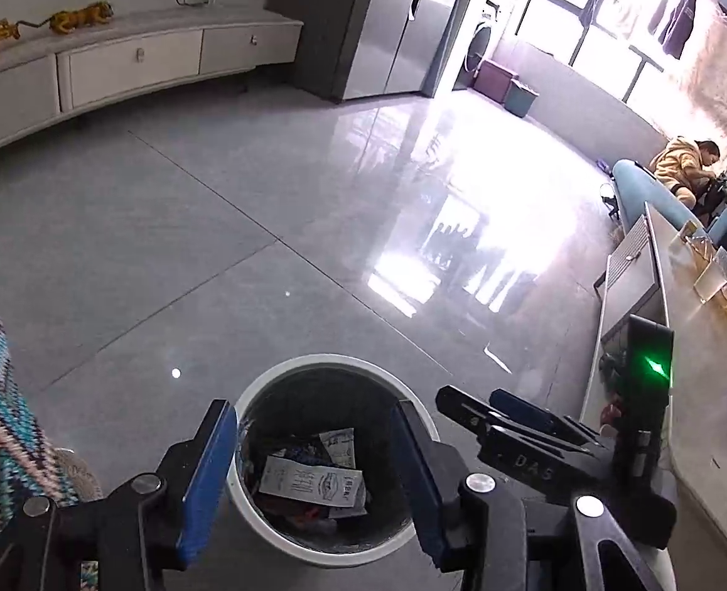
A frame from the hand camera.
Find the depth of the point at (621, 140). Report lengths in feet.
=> 9 feet.
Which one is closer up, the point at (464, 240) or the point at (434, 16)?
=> The point at (464, 240).
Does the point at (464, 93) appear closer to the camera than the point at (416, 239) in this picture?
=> No.
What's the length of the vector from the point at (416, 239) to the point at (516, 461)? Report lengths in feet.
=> 3 feet.
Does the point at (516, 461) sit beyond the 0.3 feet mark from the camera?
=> Yes.
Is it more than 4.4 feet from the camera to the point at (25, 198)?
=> No.
